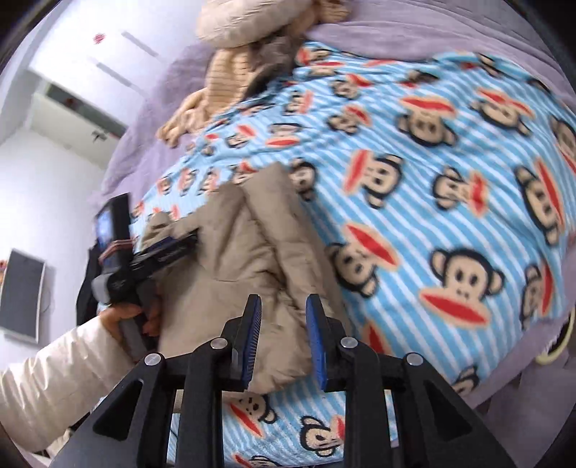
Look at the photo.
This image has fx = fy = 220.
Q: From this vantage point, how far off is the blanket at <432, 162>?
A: About 19.5cm.
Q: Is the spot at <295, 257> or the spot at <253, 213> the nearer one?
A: The spot at <295, 257>.
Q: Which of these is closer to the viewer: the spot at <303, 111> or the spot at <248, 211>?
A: The spot at <248, 211>.
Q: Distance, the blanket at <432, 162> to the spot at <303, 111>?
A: About 25.0cm.
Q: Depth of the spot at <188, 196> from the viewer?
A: About 45.2cm.
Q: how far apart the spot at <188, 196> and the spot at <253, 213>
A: About 30.3cm.
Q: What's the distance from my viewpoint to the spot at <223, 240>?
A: About 21.1cm.
